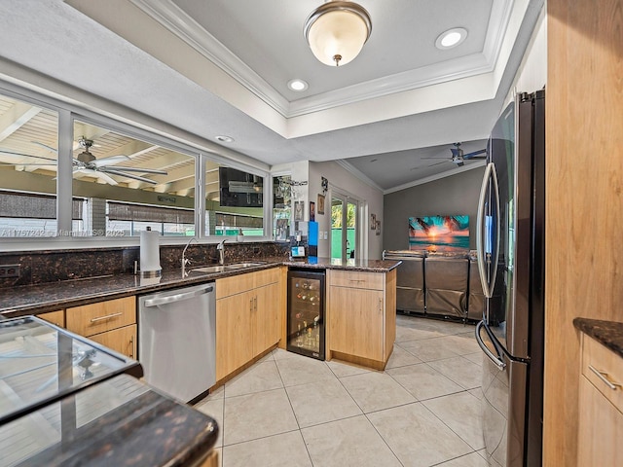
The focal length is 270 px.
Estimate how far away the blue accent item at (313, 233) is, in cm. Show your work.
Endpoints: (313, 221), (312, 245)
True span ≈ 33.0 cm
Span in the image = √((313 - 312)² + (245 - 221)²) = 24 px
Depth = focal length · true span / span in the image = 270 · 33.0 / 24 = 371.2 cm
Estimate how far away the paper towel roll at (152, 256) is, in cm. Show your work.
Endpoints: (149, 229), (149, 277)
True span ≈ 37.4 cm
Span in the image = 277 - 229 = 48 px
Depth = focal length · true span / span in the image = 270 · 37.4 / 48 = 210.4 cm
